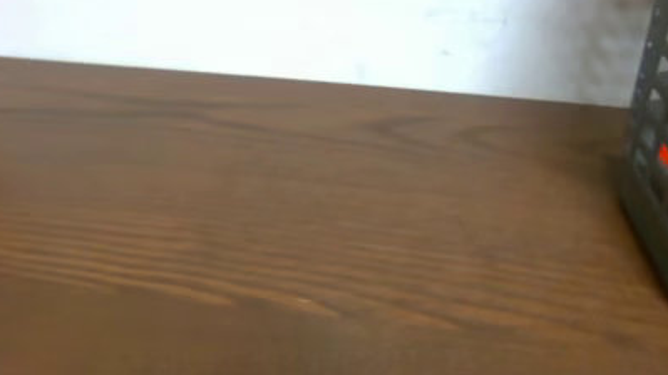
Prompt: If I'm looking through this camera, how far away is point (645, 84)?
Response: 38.8 cm

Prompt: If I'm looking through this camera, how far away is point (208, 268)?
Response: 35.7 cm

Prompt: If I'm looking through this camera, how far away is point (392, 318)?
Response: 32.2 cm

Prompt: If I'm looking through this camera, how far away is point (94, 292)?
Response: 33.7 cm

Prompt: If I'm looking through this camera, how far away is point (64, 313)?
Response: 32.1 cm

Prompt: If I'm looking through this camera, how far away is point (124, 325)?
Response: 31.4 cm

